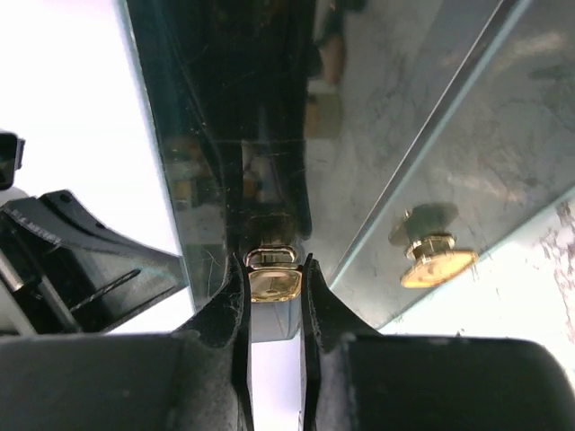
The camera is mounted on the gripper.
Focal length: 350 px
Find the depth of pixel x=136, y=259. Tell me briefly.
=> Pixel x=136, y=259 sits 21.8 centimeters from the camera.
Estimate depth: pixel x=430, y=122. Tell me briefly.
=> The camera depth at pixel x=430, y=122 is 9.8 centimeters.
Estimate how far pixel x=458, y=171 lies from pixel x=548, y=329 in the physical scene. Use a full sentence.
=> The segment joining pixel x=548, y=329 and pixel x=458, y=171 has a length of 9.6 centimeters.
